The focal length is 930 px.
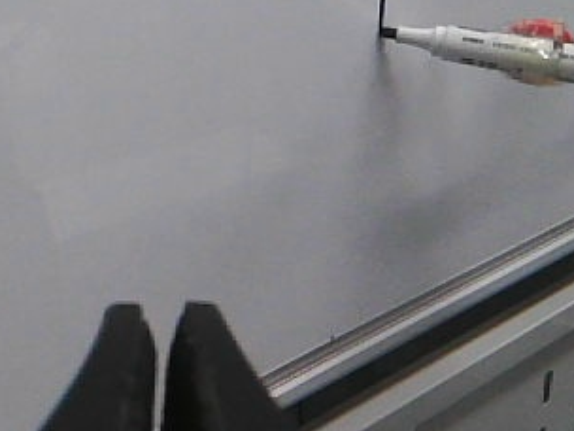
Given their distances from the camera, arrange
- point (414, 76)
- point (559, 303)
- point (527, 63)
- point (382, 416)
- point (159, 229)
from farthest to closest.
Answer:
point (559, 303)
point (382, 416)
point (414, 76)
point (527, 63)
point (159, 229)

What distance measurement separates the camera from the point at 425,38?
39.2 cm

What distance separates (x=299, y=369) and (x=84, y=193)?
0.152 m

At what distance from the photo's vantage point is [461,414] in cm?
54.6

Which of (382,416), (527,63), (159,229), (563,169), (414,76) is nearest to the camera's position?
(159,229)

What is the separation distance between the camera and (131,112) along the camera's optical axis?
320 millimetres

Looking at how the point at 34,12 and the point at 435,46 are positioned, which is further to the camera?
the point at 435,46

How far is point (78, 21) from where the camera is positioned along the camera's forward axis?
0.293 meters

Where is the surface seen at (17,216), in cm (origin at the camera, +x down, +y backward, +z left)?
(0.1, -30.4, 8.9)

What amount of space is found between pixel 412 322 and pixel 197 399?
1.260 ft

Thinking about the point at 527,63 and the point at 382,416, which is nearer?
the point at 527,63

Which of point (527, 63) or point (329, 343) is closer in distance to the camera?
point (527, 63)

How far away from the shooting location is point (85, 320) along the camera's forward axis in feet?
1.114

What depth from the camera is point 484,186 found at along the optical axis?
47.6cm

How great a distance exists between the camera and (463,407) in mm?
544

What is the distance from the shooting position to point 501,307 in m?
0.539

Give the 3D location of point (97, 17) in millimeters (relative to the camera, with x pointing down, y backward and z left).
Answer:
(-65, -298, 62)

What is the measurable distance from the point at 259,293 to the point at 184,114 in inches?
3.71

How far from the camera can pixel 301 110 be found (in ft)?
1.231

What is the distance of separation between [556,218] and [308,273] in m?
0.181

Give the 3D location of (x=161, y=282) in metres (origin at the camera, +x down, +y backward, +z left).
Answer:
(0.026, -0.357, 0.048)

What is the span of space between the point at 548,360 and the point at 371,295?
7.47 inches

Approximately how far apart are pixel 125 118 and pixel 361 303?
0.556ft
